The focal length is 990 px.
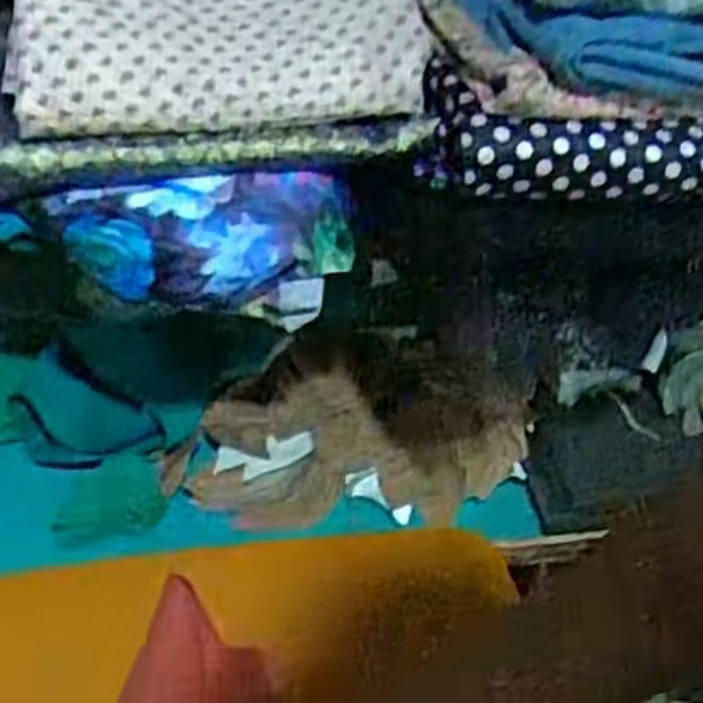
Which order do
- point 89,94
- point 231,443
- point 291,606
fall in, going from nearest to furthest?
1. point 89,94
2. point 291,606
3. point 231,443

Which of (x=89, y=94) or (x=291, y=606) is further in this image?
(x=291, y=606)

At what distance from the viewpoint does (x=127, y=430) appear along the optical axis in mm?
848

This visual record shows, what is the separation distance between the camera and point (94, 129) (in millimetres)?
602

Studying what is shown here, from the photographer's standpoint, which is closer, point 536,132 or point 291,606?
point 536,132

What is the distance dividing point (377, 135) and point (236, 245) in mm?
113

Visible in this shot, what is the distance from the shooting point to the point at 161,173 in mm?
619

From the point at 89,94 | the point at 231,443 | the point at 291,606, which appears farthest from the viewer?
the point at 231,443

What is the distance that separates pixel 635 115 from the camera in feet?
2.02

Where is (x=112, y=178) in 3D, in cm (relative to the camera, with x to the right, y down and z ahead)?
(-14.5, -10.5, 61.3)

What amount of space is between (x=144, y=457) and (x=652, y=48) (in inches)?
19.91

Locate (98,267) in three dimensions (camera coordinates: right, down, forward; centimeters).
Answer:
(-15.6, -5.1, 62.0)

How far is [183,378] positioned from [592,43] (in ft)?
1.57

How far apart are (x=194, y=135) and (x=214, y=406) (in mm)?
331

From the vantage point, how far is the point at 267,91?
1.994 ft

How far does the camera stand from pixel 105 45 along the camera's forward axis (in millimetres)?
596

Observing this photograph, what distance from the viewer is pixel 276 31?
630 mm

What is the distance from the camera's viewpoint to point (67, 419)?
0.85 metres

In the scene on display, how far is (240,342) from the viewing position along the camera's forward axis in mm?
887

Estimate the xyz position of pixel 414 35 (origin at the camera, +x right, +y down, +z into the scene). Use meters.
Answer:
(0.040, -0.199, 0.633)

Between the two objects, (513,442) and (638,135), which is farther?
(513,442)

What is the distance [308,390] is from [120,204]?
1.032 ft

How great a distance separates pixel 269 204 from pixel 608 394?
1.353 feet
